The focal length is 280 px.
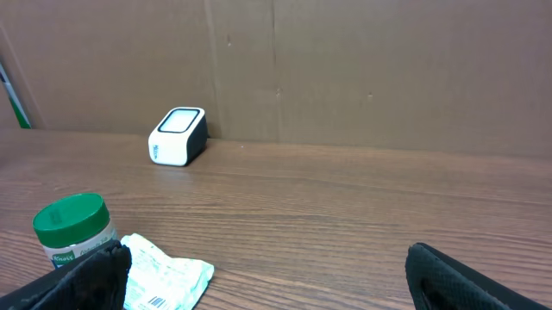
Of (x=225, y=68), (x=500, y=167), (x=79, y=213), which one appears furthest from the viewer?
(x=225, y=68)

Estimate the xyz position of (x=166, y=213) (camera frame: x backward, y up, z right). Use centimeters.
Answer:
(-42.6, -9.2, -16.3)

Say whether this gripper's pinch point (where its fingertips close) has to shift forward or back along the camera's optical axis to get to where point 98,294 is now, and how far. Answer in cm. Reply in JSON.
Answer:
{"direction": "back", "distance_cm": 2.0}

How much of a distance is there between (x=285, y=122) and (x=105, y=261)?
57.3cm

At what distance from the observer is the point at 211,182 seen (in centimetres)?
50.4

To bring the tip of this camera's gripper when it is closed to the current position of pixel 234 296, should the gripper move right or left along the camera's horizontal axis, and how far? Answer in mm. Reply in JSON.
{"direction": "left", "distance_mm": 41}

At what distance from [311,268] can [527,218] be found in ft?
1.027

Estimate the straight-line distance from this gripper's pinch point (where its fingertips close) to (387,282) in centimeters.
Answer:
26.0

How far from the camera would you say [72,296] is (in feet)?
0.214

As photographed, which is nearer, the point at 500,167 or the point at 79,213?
the point at 79,213

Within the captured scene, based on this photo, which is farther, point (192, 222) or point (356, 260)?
point (192, 222)

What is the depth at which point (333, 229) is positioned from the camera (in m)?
0.379

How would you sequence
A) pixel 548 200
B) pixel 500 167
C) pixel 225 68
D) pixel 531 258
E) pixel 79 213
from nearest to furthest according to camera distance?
1. pixel 79 213
2. pixel 531 258
3. pixel 548 200
4. pixel 500 167
5. pixel 225 68

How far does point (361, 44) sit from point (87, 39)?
0.656 metres

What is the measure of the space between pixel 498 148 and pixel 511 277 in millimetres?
340

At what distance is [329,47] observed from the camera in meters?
0.547

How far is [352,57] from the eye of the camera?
54.4 centimetres

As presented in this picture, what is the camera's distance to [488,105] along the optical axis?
51.6 cm

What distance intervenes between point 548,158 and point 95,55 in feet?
3.354

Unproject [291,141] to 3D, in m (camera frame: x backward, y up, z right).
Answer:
(-0.654, 0.029, 0.041)

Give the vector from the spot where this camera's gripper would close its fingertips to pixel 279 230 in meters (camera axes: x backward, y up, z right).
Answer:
(-0.287, -0.070, 0.008)

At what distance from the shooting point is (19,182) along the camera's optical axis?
0.537m

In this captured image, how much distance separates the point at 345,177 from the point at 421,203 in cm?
12.9

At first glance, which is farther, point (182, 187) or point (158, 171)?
point (158, 171)

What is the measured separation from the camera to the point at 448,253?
331 mm

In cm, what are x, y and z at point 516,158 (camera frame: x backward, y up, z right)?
(-53.1, -1.0, 46.5)

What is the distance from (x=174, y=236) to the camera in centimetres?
38.0
